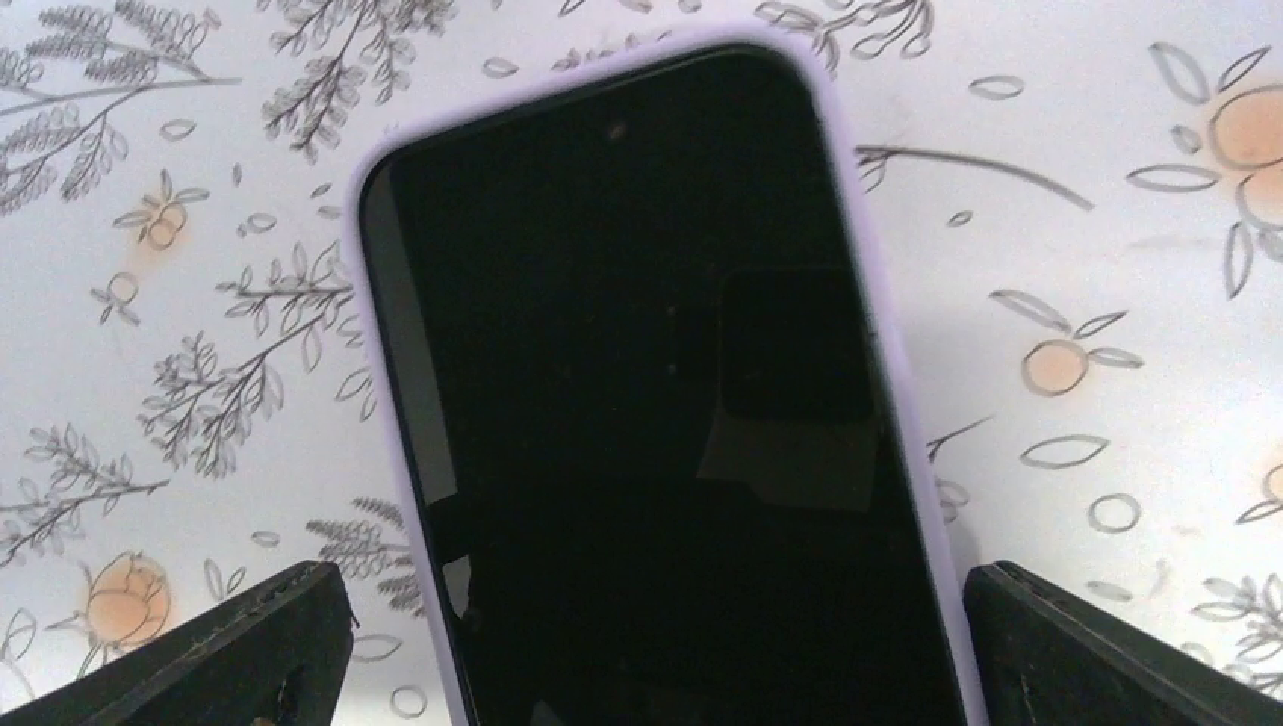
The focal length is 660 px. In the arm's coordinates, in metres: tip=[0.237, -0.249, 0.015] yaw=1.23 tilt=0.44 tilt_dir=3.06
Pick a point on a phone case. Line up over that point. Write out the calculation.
Phone case: at (696, 38)
Spot straight below the gripper: (660, 585)
Gap right in the image: about 0.006 m
Gap up in the image: about 0.084 m
Image right, in the arm's axes = (cos(yaw), sin(yaw)) = (cos(1.23), sin(1.23)) = (0.334, 0.942)
Image up, in the arm's axes = (-sin(yaw), cos(yaw)) = (-0.942, 0.334)
Move = gap right * image right + gap up * image up = 0.006 * (0.334, 0.942) + 0.084 * (-0.942, 0.334) = (-0.077, 0.034) m
New position = tip + move = (0.237, -0.249) + (-0.077, 0.034) = (0.160, -0.215) m
Distance to move = sqrt((-0.077)^2 + 0.034^2) = 0.084 m
Lined up already (within 0.02 m)? 0.084 >= 0.02, so no
